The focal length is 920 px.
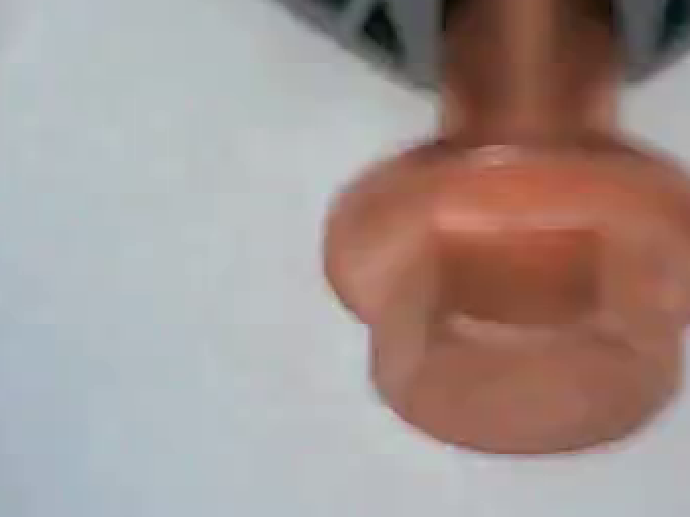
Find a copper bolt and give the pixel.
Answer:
(526, 279)

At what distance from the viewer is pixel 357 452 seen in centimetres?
15.6

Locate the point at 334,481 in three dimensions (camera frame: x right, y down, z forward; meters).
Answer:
(-0.002, 0.038, 0.158)

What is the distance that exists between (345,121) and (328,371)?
42 millimetres

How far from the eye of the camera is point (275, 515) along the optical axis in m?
0.163

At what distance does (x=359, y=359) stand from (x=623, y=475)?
45mm

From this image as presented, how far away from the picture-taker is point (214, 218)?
0.482ft

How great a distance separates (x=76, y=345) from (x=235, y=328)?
0.030 metres

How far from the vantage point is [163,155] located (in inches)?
5.72

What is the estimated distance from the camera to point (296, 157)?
14.1cm

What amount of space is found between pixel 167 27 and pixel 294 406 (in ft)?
0.213

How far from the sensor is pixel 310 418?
15.5 centimetres

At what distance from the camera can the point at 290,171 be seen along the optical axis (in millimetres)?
142

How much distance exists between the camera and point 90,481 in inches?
6.64

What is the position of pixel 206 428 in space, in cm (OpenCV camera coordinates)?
(-2.4, 3.0, 16.0)
